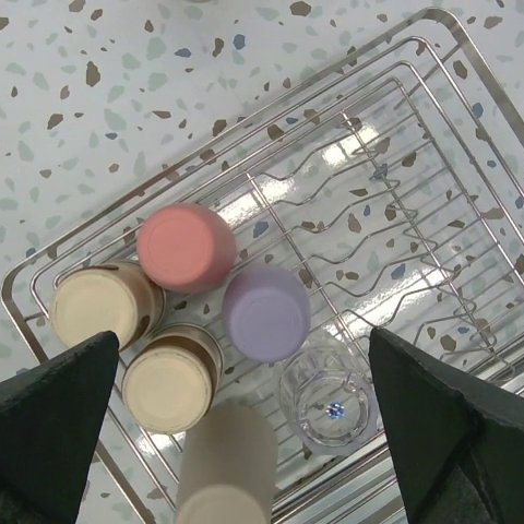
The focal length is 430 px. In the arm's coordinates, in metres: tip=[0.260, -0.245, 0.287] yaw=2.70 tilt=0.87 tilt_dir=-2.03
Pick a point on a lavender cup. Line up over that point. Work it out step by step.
Lavender cup: pixel (266, 313)
Where the gripper would land: (246, 308)
Gap right in the picture: about 0.014 m
Gap up in the picture: about -0.003 m
Picture right, in the arm's axes = (cos(yaw), sin(yaw)) = (cos(2.70), sin(2.70)) = (-0.904, 0.427)
Picture up, in the arm's axes = (-sin(yaw), cos(yaw)) = (-0.427, -0.904)
Move = gap right * picture right + gap up * picture up = 0.014 * (-0.904, 0.427) + (-0.003) * (-0.427, -0.904) = (-0.011, 0.009) m
Goal = tip + move = (0.260, -0.245) + (-0.011, 0.009) = (0.249, -0.236) m
Distance to move = sqrt((-0.011)^2 + 0.009^2) = 0.014 m
Already lined up (within 0.02 m)? 0.014 < 0.02, so yes
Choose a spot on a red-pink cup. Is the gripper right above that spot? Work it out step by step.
Red-pink cup: pixel (187, 246)
Where the gripper would land: (246, 308)
Gap right in the picture: about -0.040 m
Gap up in the picture: about 0.041 m
Picture right, in the arm's axes = (cos(yaw), sin(yaw)) = (cos(2.70), sin(2.70)) = (-0.904, 0.427)
Picture up, in the arm's axes = (-sin(yaw), cos(yaw)) = (-0.427, -0.904)
Move = gap right * picture right + gap up * picture up = -0.040 * (-0.904, 0.427) + 0.041 * (-0.427, -0.904) = (0.019, -0.054) m
Goal = tip + move = (0.260, -0.245) + (0.019, -0.054) = (0.279, -0.299) m
Distance to move = sqrt(0.019^2 + (-0.054)^2) = 0.057 m
Lined up (within 0.02 m)? 0.057 >= 0.02, so no
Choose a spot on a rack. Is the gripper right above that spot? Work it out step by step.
Rack: pixel (371, 182)
Where the gripper would land: (246, 308)
Gap right in the picture: about 0.124 m
Gap up in the picture: about 0.117 m
Picture right, in the arm's axes = (cos(yaw), sin(yaw)) = (cos(2.70), sin(2.70)) = (-0.904, 0.427)
Picture up, in the arm's axes = (-sin(yaw), cos(yaw)) = (-0.427, -0.904)
Move = gap right * picture right + gap up * picture up = 0.124 * (-0.904, 0.427) + 0.117 * (-0.427, -0.904) = (-0.162, -0.053) m
Goal = tip + move = (0.260, -0.245) + (-0.162, -0.053) = (0.098, -0.298) m
Distance to move = sqrt((-0.162)^2 + (-0.053)^2) = 0.170 m
Lined up (within 0.02 m)? 0.170 >= 0.02, so no
